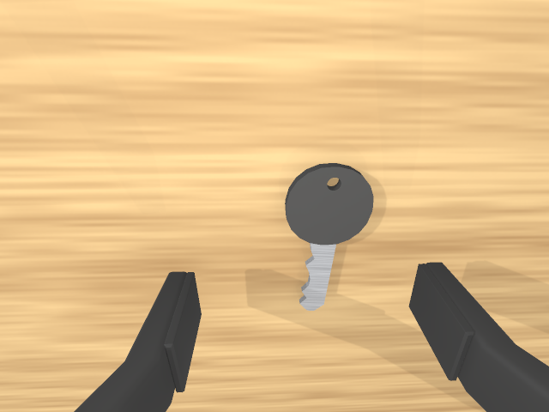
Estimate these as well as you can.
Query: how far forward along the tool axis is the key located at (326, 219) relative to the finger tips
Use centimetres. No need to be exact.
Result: Looks like 1 cm.
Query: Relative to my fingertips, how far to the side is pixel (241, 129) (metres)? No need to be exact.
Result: Close to 0.02 m to the left.
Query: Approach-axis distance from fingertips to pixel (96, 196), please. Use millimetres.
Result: Approx. 12 mm.
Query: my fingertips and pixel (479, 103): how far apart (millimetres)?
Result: That's about 69 mm.
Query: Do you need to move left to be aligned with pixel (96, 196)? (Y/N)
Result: Y
